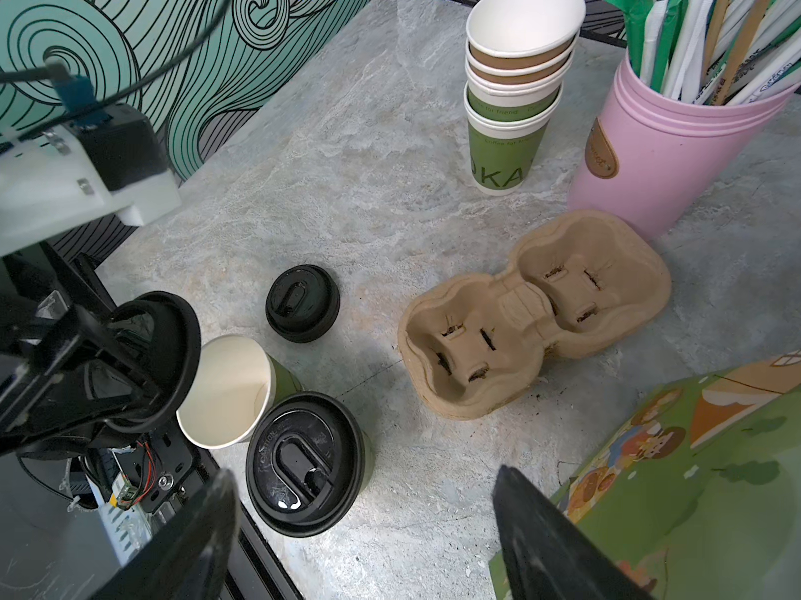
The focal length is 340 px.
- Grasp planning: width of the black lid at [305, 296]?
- Around 86 mm across.
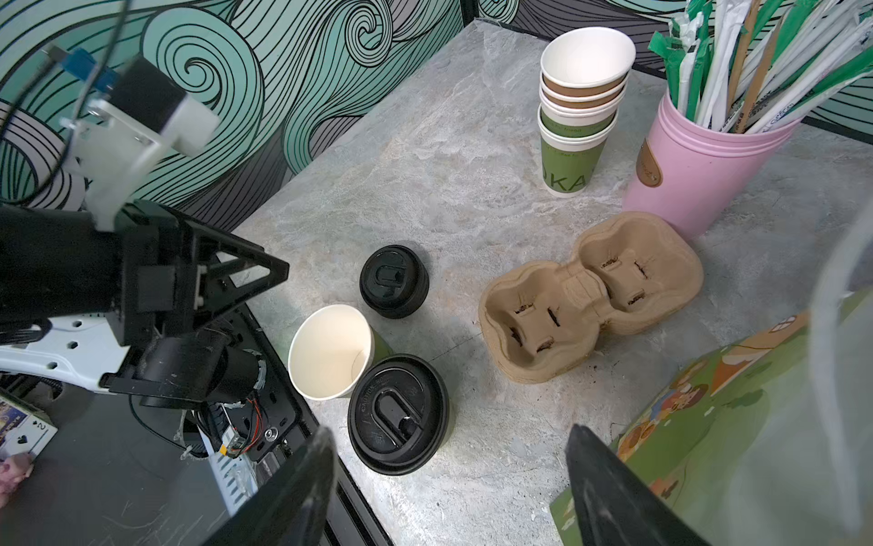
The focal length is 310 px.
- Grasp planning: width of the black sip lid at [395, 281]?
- Around 90 mm across.
